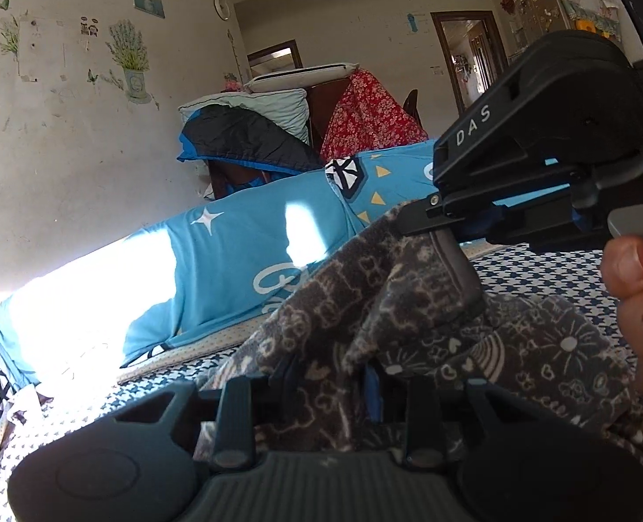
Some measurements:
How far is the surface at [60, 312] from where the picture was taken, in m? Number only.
0.397
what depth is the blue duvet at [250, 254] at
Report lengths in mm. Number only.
440
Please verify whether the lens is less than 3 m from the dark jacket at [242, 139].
Yes.
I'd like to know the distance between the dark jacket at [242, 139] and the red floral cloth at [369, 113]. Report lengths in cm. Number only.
50.1
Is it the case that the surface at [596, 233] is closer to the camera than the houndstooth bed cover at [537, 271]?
Yes.
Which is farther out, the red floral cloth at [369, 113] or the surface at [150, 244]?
red floral cloth at [369, 113]
